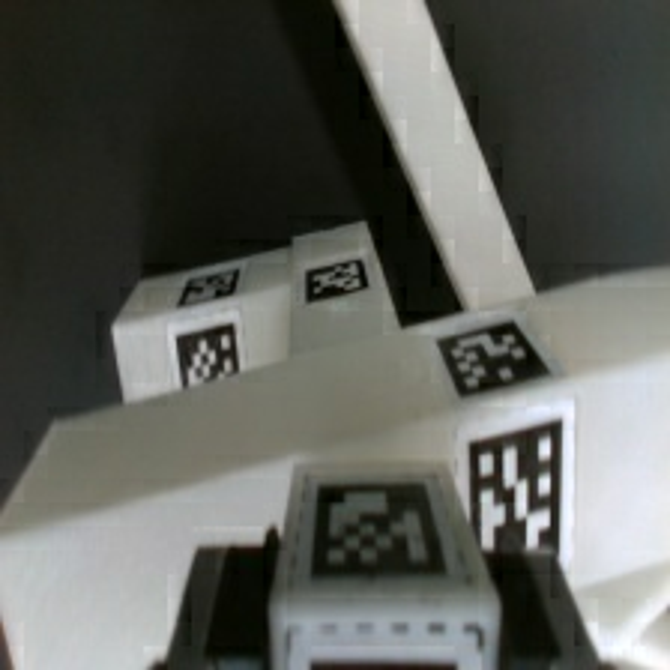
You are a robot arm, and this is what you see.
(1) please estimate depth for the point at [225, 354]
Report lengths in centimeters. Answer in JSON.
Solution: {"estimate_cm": 16.1}
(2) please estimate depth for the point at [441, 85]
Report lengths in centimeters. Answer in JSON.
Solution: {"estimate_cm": 14.8}
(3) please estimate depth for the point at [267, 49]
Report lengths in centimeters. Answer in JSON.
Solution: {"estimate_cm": 17.2}
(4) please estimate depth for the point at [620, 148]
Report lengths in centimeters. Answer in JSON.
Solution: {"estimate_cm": 18.8}
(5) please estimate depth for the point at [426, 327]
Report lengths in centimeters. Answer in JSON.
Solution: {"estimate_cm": 12.0}
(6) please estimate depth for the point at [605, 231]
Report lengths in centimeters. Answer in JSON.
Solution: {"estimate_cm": 19.4}
